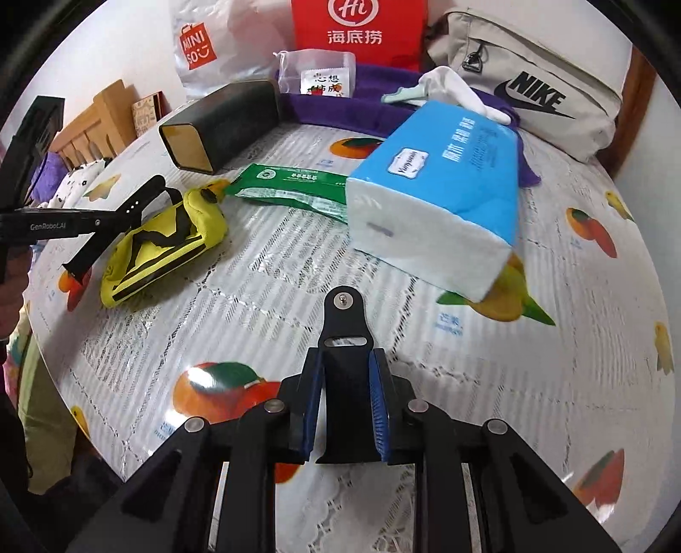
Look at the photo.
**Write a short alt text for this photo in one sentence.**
A black gripper reaches over a table with a fruit-patterned cover, holding bags, packets and other household items.

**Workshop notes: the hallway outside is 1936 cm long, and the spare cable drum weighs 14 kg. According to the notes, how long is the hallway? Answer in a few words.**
1936 cm

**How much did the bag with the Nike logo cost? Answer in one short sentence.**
The photo can't tell me what the bag cost.

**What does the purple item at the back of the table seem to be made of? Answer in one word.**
Fabric

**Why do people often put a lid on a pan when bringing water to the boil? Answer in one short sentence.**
The lid keeps heat in, so the water boils sooner.

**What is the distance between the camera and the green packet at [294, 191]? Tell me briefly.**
Approximately 18.6 centimeters.

